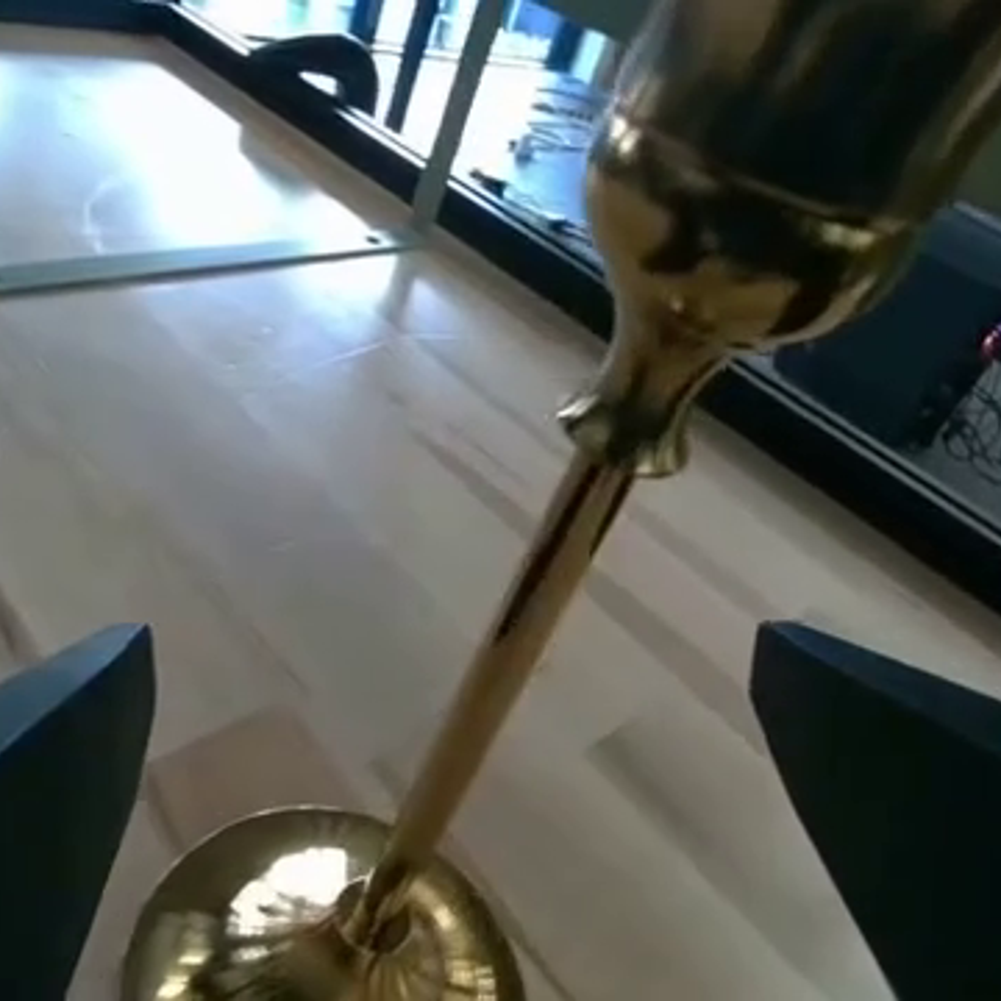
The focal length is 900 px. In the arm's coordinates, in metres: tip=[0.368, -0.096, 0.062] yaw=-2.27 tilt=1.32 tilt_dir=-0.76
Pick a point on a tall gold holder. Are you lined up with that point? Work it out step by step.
Tall gold holder: at (804, 109)
Going straight down, the gripper lands at: (350, 971)
Gap right in the picture: about -0.003 m
Gap up in the picture: about -0.026 m, ignoring height (the point only appears above the landing spot because of the viewpoint)
Picture right, in the arm's axes = (cos(yaw), sin(yaw)) = (cos(-2.27), sin(-2.27)) = (-0.644, -0.765)
Picture up, in the arm's axes = (-sin(yaw), cos(yaw)) = (0.765, -0.644)
Move = gap right * picture right + gap up * picture up = -0.003 * (-0.644, -0.765) + (-0.026) * (0.765, -0.644) = (-0.018, 0.019) m
Target = tip + move = (0.368, -0.096) + (-0.018, 0.019) = (0.350, -0.077) m
Distance to move = sqrt((-0.018)^2 + 0.019^2) = 0.026 m
Lined up (within 0.02 m)? 0.026 >= 0.02, so no
